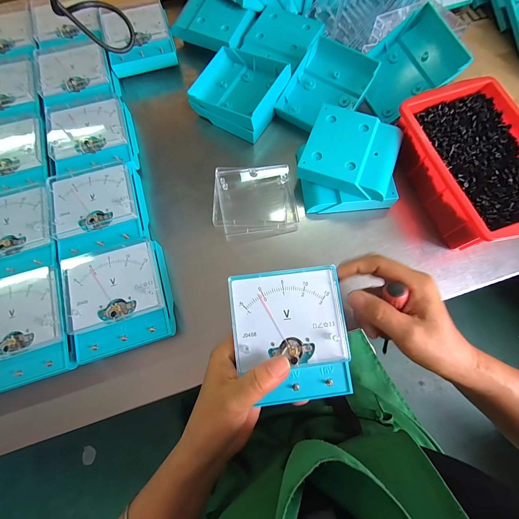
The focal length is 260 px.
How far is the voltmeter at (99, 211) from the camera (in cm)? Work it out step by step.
Edges: (51, 221), (145, 200)
Actual size: about 12.4 cm
Size in the image = sqrt((145 - 51)^2 + (221 - 200)^2) = 96 px
Depth = focal length * actual size / size in the image = 260 * 12.4 / 96 = 33.6 cm
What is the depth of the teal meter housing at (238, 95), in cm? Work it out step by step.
Edges: (194, 81), (272, 118)
Actual size: about 12.7 cm
Size in the image = sqrt((272 - 194)^2 + (118 - 81)^2) = 86 px
Depth = focal length * actual size / size in the image = 260 * 12.7 / 86 = 38.4 cm
